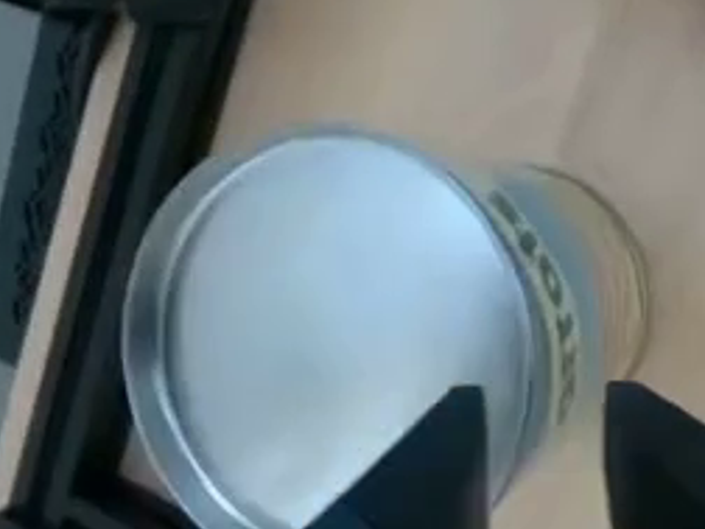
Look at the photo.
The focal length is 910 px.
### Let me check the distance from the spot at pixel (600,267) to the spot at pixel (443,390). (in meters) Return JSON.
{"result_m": 0.054}

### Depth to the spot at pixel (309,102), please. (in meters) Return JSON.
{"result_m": 0.247}

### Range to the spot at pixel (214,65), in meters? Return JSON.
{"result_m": 0.252}

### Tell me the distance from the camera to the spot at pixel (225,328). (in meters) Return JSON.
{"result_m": 0.138}

